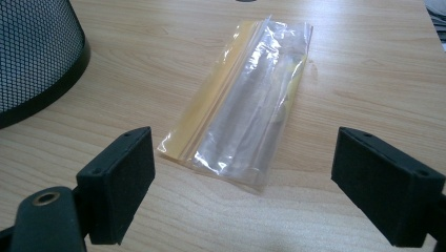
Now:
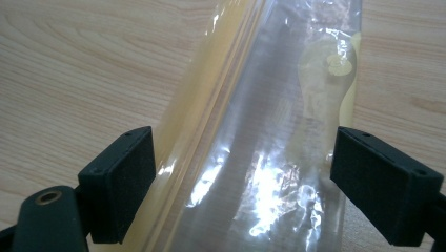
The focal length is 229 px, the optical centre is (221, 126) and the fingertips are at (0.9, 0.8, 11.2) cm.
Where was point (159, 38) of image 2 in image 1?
[193, 60]
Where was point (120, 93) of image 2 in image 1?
[172, 86]
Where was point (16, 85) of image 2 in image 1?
[116, 82]
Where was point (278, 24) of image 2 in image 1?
[260, 54]
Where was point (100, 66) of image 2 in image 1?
[161, 73]
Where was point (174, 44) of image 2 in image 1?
[201, 63]
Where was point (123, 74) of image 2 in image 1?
[173, 77]
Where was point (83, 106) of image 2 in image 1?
[152, 91]
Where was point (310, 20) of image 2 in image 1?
[279, 51]
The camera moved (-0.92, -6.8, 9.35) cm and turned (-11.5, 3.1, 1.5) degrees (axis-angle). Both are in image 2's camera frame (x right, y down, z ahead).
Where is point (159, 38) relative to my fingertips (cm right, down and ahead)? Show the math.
Match in image 1: (193, 60)
Lens distortion: small
With the camera's turn undone = (193, 60) rotated by (11.5, -3.1, -1.5) degrees = (175, 7)
Parallax in y = 7 - 38 = -31 px
Pixels from centre = 7 - 126 = -119 px
Depth = (focal length * move down - pixels from centre * move ahead) / parallax = (229 * (-6.8) - (-119) * 9.35) / (-31) = (-1557.2 - (-1112.65)) / (-31) = -444.55 / (-31) = 14.3 cm
Right of the camera = (x - centre x) * depth / focal length = (159 - 221) * 14.3 / 229 = -3.9 cm
Down from the camera = (y - centre y) * depth / focal length = (38 - 126) * 14.3 / 229 = -5.5 cm
Offset = (right, down, depth) - fingertips = (-3.9, -5.5, 14.3) - (0.9, 0.8, 11.2) = (-4.8, -6.3, 3.1) cm
Between the fingers? no
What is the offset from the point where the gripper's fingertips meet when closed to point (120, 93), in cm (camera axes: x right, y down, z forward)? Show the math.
Match in image 1: (172, 86)
Lens distortion: small
With the camera's turn undone = (172, 86) rotated by (11.5, -3.1, -1.5) degrees = (154, 37)
Parallax in y = 37 - 93 = -56 px
Pixels from centre = 37 - 126 = -89 px
Depth = (focal length * move down - pixels from centre * move ahead) / parallax = (229 * (-6.8) - (-89) * 9.35) / (-56) = (-1557.2 - (-832.15)) / (-56) = -725.05 / (-56) = 12.9 cm
Right of the camera = (x - centre x) * depth / focal length = (120 - 221) * 12.9 / 229 = -5.7 cm
Down from the camera = (y - centre y) * depth / focal length = (93 - 126) * 12.9 / 229 = -1.9 cm
Offset = (right, down, depth) - fingertips = (-5.7, -1.9, 12.9) - (0.9, 0.8, 11.2) = (-6.6, -2.7, 1.7) cm
Between the fingers? no
